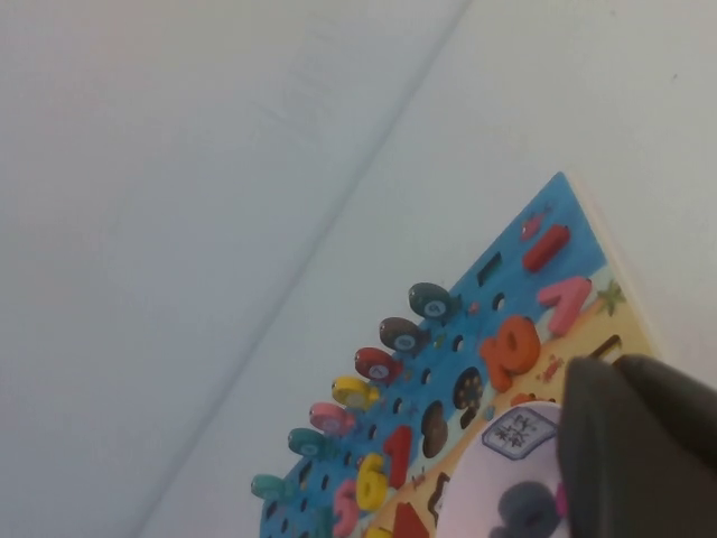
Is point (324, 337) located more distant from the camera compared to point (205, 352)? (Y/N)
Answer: N.
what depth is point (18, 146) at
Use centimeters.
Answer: 75.2
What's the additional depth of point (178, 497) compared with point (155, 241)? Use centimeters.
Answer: 19.6
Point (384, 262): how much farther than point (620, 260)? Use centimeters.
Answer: 28.5
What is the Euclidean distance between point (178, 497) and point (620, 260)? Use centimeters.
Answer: 84.4
